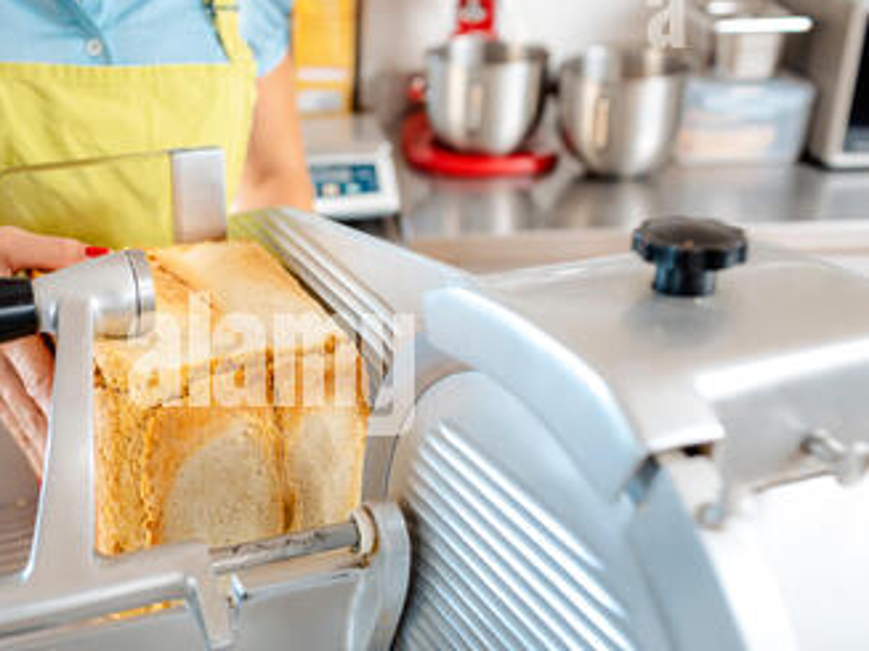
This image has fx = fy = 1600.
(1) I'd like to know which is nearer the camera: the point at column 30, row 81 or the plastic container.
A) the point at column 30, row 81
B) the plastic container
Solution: A
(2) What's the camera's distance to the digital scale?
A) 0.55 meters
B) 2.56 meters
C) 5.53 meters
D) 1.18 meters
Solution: B
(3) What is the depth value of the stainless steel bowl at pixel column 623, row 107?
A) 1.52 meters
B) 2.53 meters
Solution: B
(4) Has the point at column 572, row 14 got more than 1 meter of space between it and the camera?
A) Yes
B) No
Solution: A
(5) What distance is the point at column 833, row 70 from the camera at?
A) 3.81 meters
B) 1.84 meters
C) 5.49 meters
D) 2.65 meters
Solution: D
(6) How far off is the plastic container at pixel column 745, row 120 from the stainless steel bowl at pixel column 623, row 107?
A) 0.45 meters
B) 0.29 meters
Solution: B
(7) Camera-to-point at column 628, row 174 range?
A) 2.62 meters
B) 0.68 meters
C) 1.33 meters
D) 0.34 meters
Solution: A
